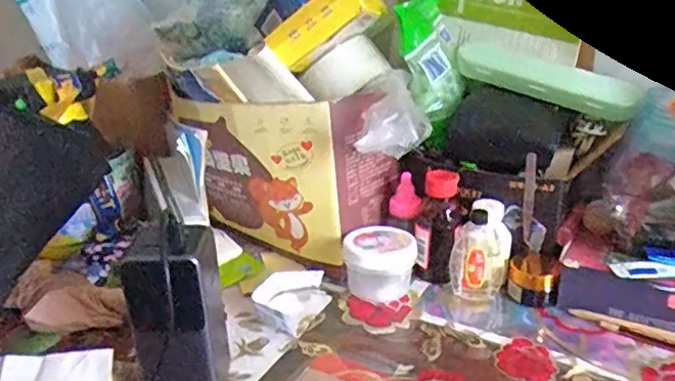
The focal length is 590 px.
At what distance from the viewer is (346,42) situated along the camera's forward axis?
0.543 m

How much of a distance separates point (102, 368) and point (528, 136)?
0.424 metres

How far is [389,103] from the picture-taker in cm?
47.8

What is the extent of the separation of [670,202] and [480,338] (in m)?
0.192

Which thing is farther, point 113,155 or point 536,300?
point 113,155

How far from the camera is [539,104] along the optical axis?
56.7 centimetres

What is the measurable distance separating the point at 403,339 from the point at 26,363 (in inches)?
11.52

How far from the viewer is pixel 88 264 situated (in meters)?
0.575

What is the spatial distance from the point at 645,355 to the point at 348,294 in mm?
252

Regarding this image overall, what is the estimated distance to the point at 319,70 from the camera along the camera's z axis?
542 millimetres

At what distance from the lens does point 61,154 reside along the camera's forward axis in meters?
0.613

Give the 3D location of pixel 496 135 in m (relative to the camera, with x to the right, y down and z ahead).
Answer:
(0.154, -0.053, 0.572)

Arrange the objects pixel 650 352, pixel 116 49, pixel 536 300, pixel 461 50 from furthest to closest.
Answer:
1. pixel 116 49
2. pixel 461 50
3. pixel 536 300
4. pixel 650 352

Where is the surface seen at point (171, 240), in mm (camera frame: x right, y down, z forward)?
(-107, 32, 381)

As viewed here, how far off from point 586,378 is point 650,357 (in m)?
0.061

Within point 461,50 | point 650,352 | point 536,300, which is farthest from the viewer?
point 461,50

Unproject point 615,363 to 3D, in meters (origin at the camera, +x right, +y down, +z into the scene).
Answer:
(0.215, 0.133, 0.456)

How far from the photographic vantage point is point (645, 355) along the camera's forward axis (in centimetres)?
46.5

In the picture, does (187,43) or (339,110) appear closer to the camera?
(339,110)

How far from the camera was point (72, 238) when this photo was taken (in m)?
0.613

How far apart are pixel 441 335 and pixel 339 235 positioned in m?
0.131

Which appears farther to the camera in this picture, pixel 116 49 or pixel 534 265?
pixel 116 49

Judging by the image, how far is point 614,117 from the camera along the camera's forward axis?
1.741 ft
